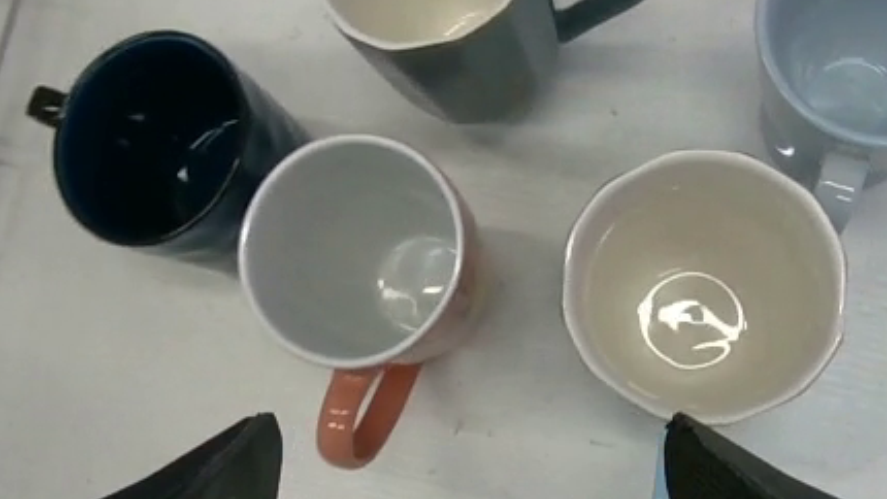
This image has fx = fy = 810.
To approach the round matte cup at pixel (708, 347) from the side away from the salmon-pink mug at pixel (359, 250), do I come in from the left or right, in the camera view? right
If I'm looking into the lens and want the navy mug at pixel (172, 137) moved next to the round matte cup, do I move it to my right or left? left
Using the usual image convention with the origin at the top-left corner, which has a smaller row index: the salmon-pink mug at pixel (359, 250) or the round matte cup? the salmon-pink mug
Suppose the picture were reflected as in a mirror. Where would the gripper sit relative to the navy mug at pixel (172, 137), right or left? left
